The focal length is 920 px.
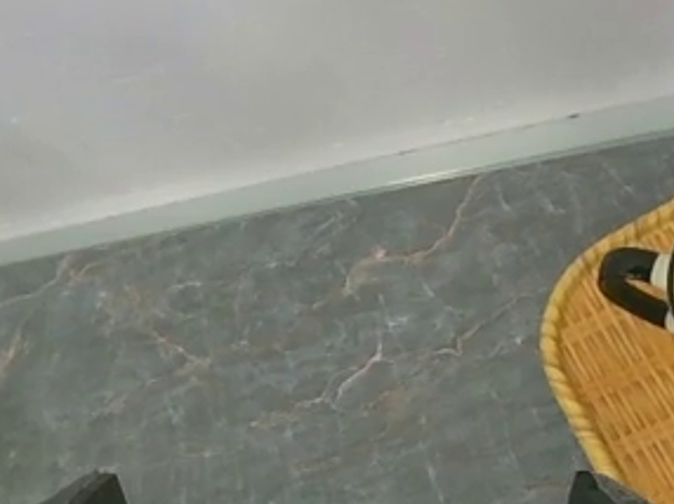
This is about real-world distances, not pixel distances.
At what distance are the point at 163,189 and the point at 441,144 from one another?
0.651 ft

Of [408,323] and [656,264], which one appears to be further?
[408,323]

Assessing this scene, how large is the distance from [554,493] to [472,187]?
0.625ft

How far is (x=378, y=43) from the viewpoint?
512mm

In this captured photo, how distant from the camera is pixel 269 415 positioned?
543 mm

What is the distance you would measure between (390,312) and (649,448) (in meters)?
0.173

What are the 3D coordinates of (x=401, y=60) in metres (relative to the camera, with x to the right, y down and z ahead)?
(0.036, -0.104, 0.522)

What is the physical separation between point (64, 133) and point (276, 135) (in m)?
0.134

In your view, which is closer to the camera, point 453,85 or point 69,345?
point 453,85

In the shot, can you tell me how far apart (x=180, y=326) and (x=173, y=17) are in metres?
0.197

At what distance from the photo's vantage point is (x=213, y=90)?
554mm

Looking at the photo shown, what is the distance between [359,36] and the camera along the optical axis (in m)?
0.508

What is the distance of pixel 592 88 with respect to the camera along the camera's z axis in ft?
1.751

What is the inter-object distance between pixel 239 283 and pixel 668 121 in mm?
274

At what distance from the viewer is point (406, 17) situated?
1.619 feet

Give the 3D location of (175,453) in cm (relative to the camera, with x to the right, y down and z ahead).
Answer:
(-9.9, 12.4, 55.8)

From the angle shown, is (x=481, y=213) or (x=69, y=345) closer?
(x=481, y=213)

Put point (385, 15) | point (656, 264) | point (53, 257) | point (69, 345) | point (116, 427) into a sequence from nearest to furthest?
point (656, 264) < point (385, 15) < point (116, 427) < point (69, 345) < point (53, 257)

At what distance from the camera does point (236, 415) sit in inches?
21.74

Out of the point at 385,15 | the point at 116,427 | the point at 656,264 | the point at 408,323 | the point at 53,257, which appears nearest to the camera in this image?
the point at 656,264

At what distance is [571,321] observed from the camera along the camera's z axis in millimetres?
467

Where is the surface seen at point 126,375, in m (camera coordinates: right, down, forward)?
(-0.138, 0.082, 0.602)

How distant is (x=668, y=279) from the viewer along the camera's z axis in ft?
1.244
